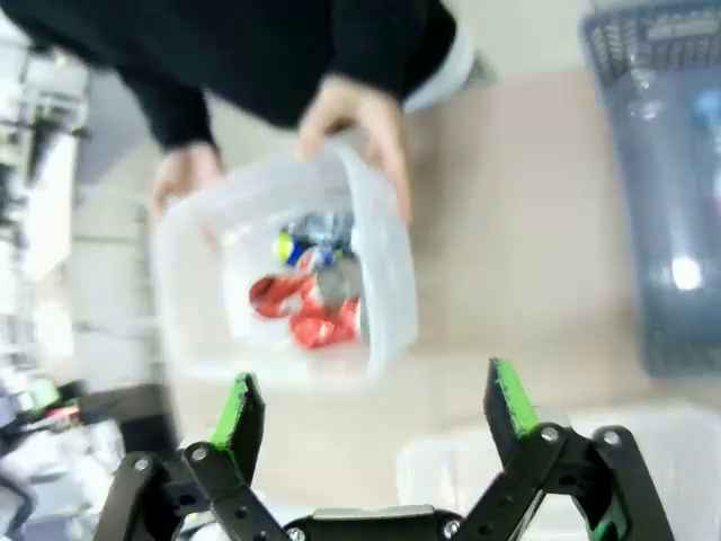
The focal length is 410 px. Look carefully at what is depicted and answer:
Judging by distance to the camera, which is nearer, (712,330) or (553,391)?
(712,330)

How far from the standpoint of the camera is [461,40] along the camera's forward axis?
0.507m

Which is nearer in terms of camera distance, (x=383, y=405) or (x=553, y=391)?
(x=553, y=391)

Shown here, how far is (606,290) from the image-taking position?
362 mm

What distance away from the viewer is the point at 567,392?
38.3 centimetres

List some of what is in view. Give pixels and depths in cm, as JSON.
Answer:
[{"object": "crushed red cans", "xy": [311, 311], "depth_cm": 40.4}, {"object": "dark lattice basket", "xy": [666, 203], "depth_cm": 32.2}]

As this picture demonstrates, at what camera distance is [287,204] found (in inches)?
17.29

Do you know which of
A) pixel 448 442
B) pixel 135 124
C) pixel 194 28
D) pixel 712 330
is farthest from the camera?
pixel 135 124

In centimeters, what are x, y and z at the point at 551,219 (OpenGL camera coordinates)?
(19.9, 6.3, -39.5)

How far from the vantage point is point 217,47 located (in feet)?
1.244

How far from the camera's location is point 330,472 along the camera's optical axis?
0.571 metres

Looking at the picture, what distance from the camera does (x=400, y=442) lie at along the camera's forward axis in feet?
1.645

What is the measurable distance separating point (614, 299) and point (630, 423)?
13.2cm

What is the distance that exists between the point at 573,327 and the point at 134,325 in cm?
285.9

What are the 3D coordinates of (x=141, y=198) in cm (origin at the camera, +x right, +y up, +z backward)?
(-157.3, 57.3, -259.9)

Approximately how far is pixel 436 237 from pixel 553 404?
0.761 ft

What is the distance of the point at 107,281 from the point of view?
268.0 cm

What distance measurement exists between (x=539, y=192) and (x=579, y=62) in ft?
3.522
